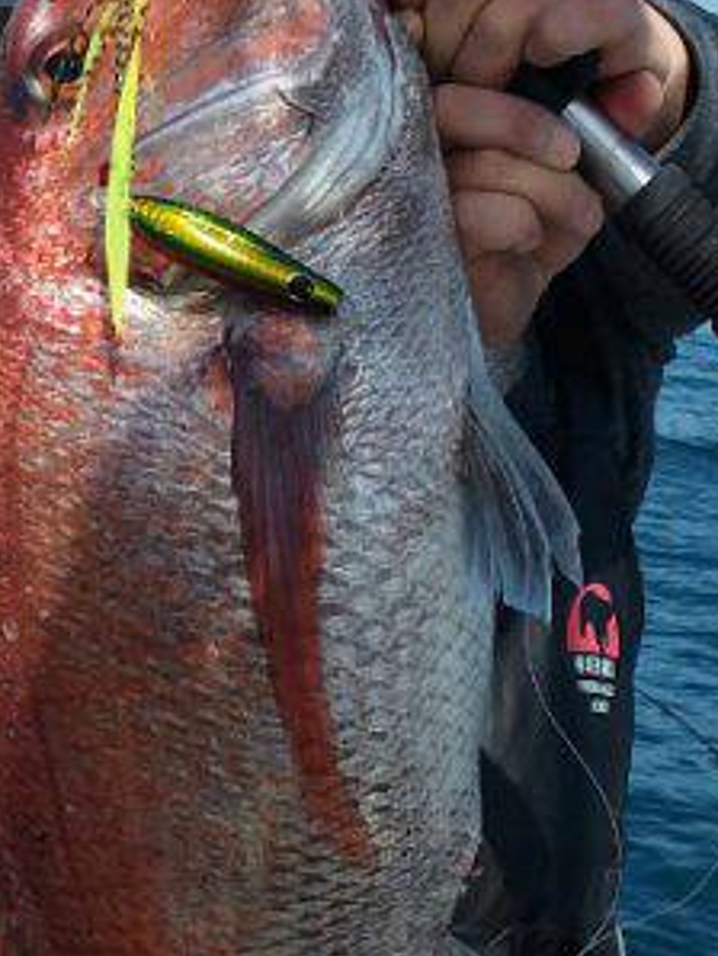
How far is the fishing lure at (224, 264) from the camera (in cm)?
144.3
